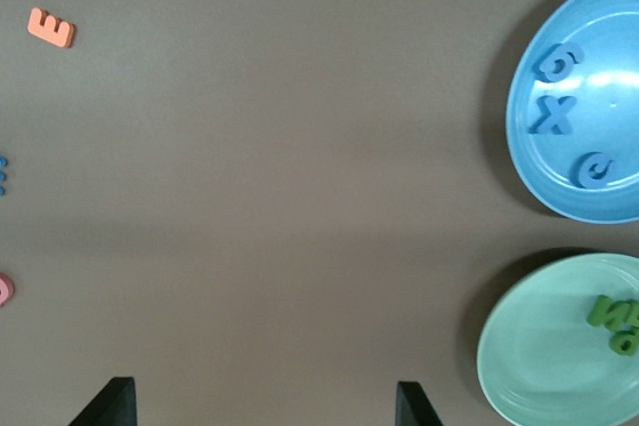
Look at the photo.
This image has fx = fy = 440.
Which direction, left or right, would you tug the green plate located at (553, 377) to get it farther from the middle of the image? right
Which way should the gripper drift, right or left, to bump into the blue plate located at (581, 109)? right
